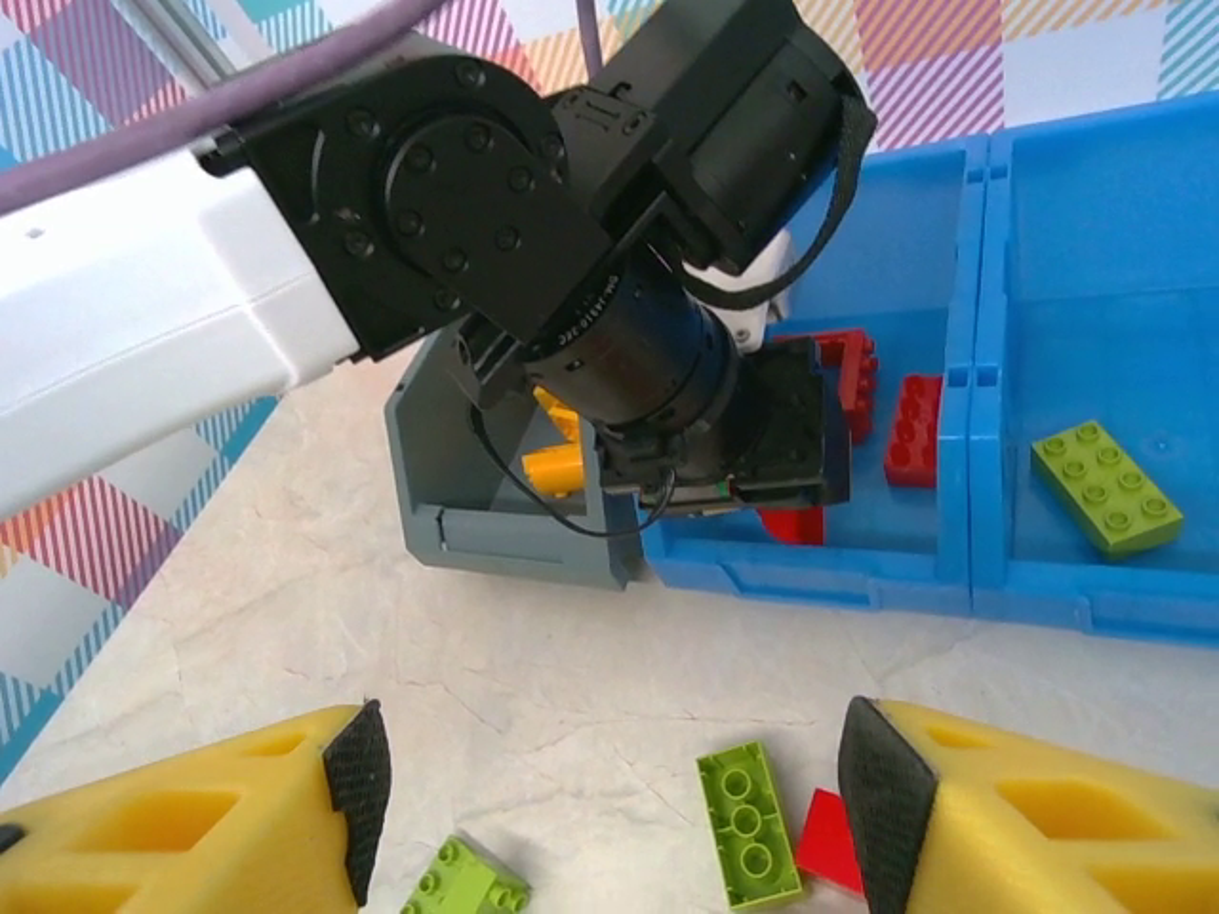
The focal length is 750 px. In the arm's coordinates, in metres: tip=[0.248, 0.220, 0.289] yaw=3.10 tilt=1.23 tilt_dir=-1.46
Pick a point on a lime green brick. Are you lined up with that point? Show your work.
Lime green brick: pixel (747, 825)
Where the gripper would land if it went straight down: below the image
Gap right in the image ~ -0.046 m
Gap up in the image ~ 0.063 m
Image right, in the arm's axes = (cos(yaw), sin(yaw)) = (cos(3.10), sin(3.10)) = (-0.999, 0.042)
Image up, in the arm's axes = (-sin(yaw), cos(yaw)) = (-0.042, -0.999)
Move = gap right * image right + gap up * image up = -0.046 * (-0.999, 0.042) + 0.063 * (-0.042, -0.999) = (0.043, -0.065) m
Target = tip + move = (0.248, 0.220) + (0.043, -0.065) = (0.291, 0.155) m
Length of the move = sqrt(0.043**2 + (-0.065)**2) = 0.078 m
Lined up (within 0.02 m)? 0.078 >= 0.02, so no
